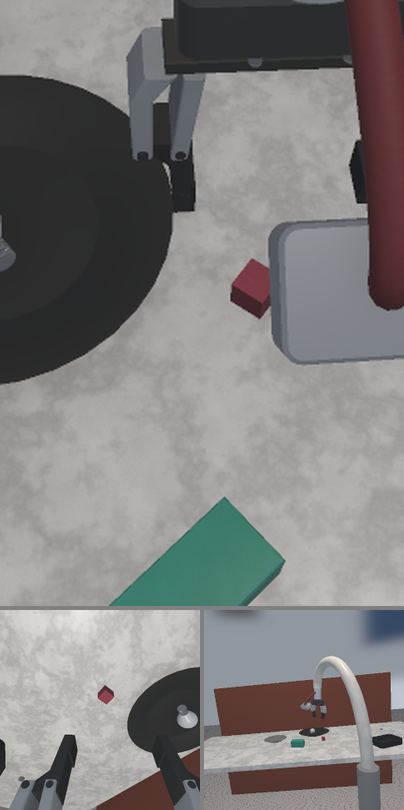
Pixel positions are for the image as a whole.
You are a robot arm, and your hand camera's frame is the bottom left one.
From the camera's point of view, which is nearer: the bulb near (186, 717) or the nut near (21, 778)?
The bulb.
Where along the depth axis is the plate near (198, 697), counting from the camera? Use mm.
273 mm.
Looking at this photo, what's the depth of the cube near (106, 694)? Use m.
0.249 m.
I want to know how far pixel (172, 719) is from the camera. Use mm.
307 mm.
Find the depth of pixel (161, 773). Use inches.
24.2 in.
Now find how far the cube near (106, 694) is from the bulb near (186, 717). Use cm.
17.3 cm.
